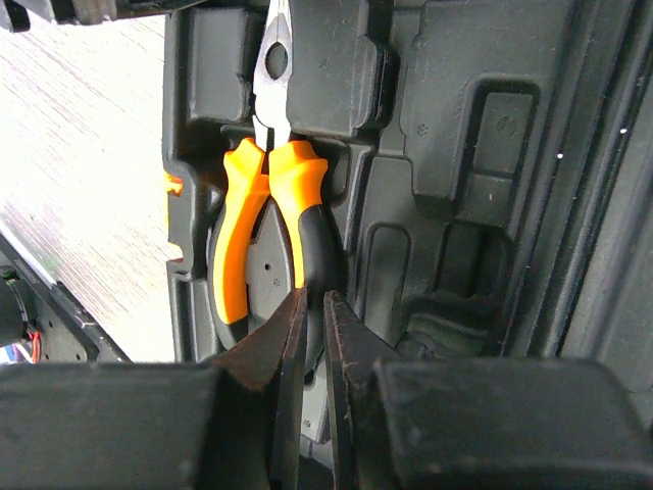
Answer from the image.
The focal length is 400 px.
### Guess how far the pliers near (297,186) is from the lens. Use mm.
145

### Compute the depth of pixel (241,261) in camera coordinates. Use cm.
17.3

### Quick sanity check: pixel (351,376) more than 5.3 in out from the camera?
nope

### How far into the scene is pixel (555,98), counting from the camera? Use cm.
9.6

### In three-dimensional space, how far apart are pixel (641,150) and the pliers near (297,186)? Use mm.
98

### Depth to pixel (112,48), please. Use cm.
22.0

